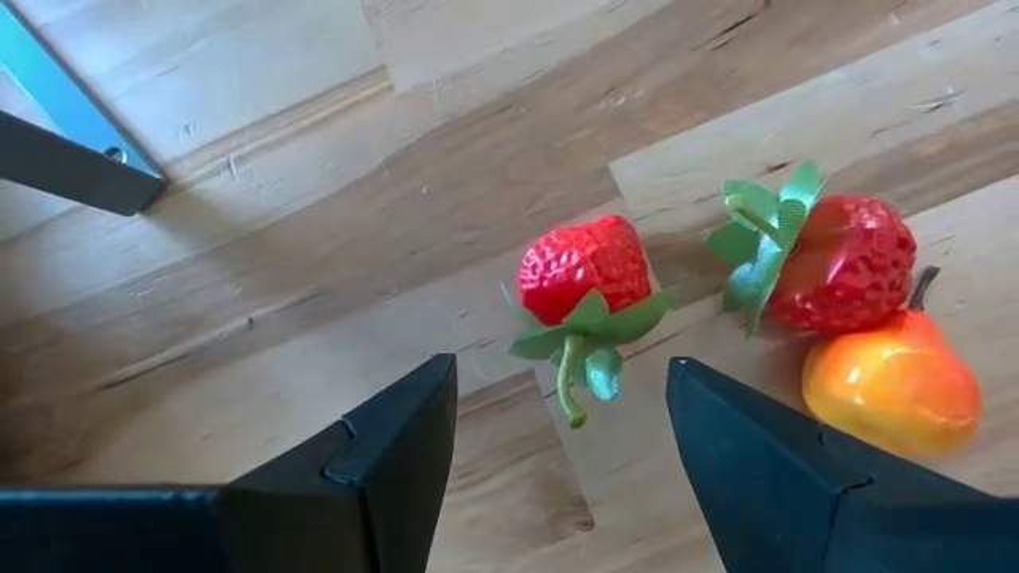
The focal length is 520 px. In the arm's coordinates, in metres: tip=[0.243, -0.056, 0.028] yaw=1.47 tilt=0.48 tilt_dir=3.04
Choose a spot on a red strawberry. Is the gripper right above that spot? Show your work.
Red strawberry: at (585, 272)
Where the gripper would land: (559, 379)
Offset right in the image ≈ 0.006 m
Offset up in the image ≈ 0.024 m
Image right, in the arm's axes = (cos(yaw), sin(yaw)) = (cos(1.47), sin(1.47)) = (0.101, 0.995)
Image up, in the arm's axes = (-sin(yaw), cos(yaw)) = (-0.995, 0.101)
Move = offset right × image right + offset up × image up = 0.006 × (0.101, 0.995) + 0.024 × (-0.995, 0.101) = (-0.023, 0.008) m
Target = tip + move = (0.243, -0.056) + (-0.023, 0.008) = (0.220, -0.048) m
Length of the move = √((-0.023)² + 0.008²) = 0.024 m
Lined up (within 0.02 m)? 0.024 ≥ 0.02, so no
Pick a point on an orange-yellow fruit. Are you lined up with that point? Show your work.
Orange-yellow fruit: at (889, 384)
Where the gripper would land: (559, 379)
Offset right in the image ≈ 0.065 m
Offset up in the image ≈ 0.000 m
Image right, in the arm's axes = (cos(yaw), sin(yaw)) = (cos(1.47), sin(1.47)) = (0.101, 0.995)
Image up, in the arm's axes = (-sin(yaw), cos(yaw)) = (-0.995, 0.101)
Move = offset right × image right + offset up × image up = 0.065 × (0.101, 0.995) + 0.000 × (-0.995, 0.101) = (0.007, 0.065) m
Target = tip + move = (0.243, -0.056) + (0.007, 0.065) = (0.250, 0.009) m
Length of the move = √(0.007² + 0.065²) = 0.065 m
Lined up (within 0.02 m)? 0.065 ≥ 0.02, so no
